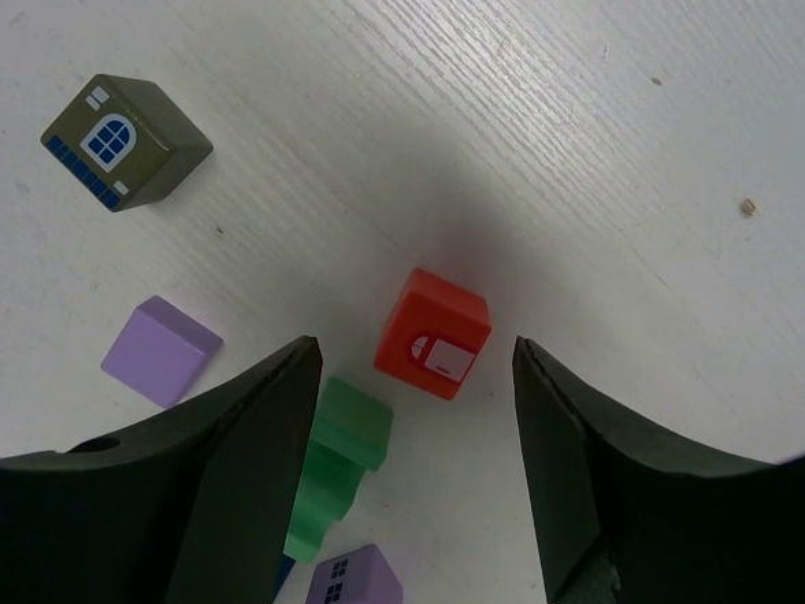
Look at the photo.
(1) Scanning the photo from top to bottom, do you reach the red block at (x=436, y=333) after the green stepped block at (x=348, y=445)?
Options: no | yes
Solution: no
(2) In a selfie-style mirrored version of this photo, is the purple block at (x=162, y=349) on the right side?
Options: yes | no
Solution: yes
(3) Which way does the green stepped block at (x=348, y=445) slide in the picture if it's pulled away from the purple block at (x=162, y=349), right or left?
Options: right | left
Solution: right
